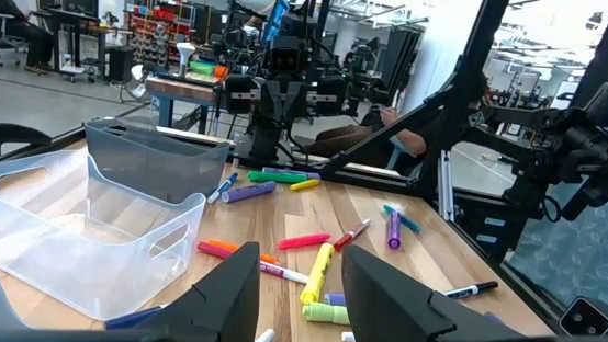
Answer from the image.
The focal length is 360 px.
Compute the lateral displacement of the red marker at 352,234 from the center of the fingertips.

10.2 cm to the right

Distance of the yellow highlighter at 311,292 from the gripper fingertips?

27.2 cm

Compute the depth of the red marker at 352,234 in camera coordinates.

52.7 cm

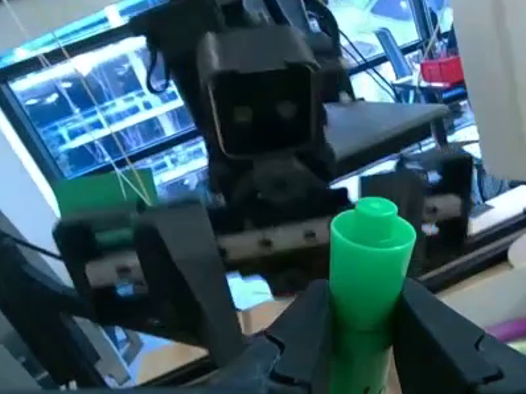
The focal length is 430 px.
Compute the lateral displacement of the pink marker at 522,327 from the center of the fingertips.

21.3 cm to the right

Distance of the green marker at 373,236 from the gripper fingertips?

2.6 cm

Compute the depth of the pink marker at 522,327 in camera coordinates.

47.7 cm

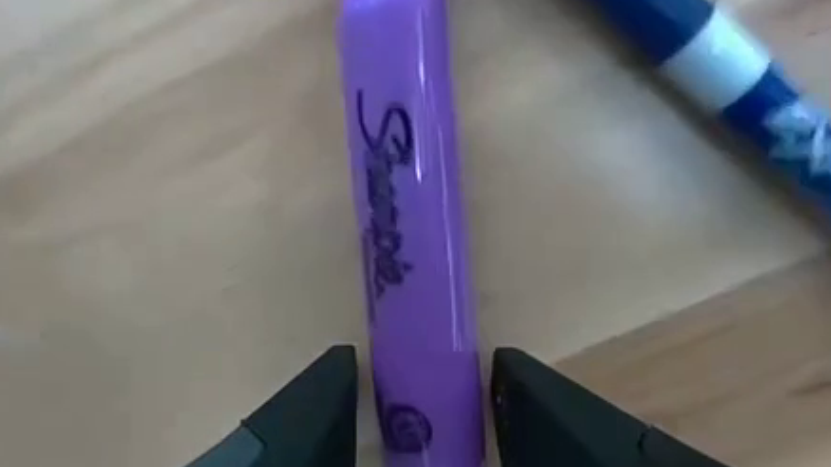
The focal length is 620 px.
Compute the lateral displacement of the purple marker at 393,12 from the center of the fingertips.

0.8 cm to the left

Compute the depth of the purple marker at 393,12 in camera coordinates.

8.8 cm

